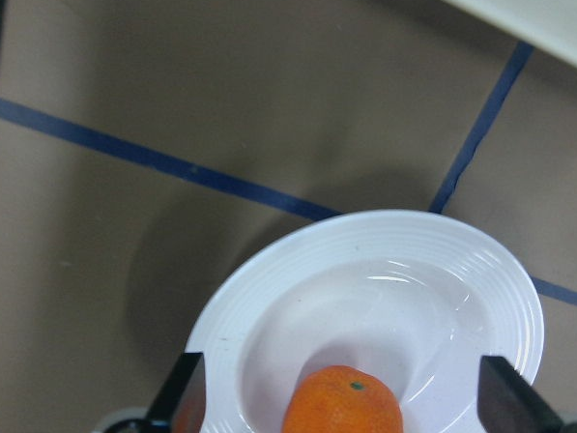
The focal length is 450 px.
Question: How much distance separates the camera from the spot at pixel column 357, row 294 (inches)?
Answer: approx. 11 inches

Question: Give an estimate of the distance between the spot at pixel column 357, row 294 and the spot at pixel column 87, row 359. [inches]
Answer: approx. 7 inches

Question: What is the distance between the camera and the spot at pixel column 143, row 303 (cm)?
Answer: approx. 28 centimetres

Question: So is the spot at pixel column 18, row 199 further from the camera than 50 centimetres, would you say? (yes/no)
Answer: no

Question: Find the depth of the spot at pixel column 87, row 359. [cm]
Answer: approx. 29 centimetres

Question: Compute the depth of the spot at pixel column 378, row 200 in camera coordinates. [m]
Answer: approx. 0.27 metres

